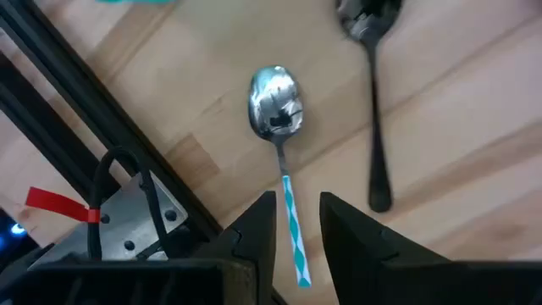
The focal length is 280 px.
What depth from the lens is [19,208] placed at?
26.2 centimetres

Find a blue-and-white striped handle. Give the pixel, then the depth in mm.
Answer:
[289,203], 207 mm

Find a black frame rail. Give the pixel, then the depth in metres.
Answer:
(101, 127), 0.201 metres

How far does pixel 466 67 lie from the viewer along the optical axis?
0.164m

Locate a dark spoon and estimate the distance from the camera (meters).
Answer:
(378, 174), 0.193 meters

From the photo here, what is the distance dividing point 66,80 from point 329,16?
188 millimetres

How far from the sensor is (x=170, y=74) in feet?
0.652

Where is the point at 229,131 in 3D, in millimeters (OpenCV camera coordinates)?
(-32, -17, 205)

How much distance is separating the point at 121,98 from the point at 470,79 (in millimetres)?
243

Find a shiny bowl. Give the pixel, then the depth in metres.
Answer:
[275,97], 0.182 metres

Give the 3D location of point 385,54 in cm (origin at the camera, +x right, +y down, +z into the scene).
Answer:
(7.0, -6.2, 17.0)

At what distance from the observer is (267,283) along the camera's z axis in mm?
77

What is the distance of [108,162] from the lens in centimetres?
20.5

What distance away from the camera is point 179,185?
219 millimetres

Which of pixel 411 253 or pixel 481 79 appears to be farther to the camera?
pixel 481 79

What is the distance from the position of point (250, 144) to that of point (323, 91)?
0.065 m

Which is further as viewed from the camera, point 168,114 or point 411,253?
point 168,114

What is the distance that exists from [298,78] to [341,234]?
128 mm

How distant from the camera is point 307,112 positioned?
0.623 ft

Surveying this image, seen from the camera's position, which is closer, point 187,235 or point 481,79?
point 481,79

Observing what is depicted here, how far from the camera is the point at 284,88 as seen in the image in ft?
0.593
